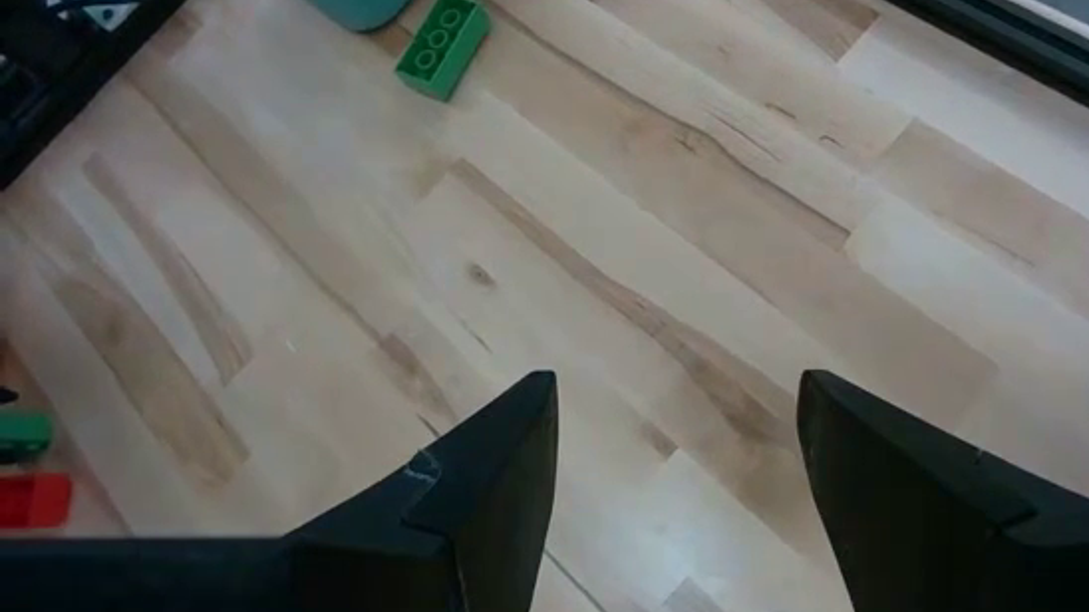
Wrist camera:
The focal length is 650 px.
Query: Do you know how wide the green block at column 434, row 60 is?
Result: Looks like 3.9 cm.
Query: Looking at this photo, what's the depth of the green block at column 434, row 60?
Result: The depth is 40.8 cm.
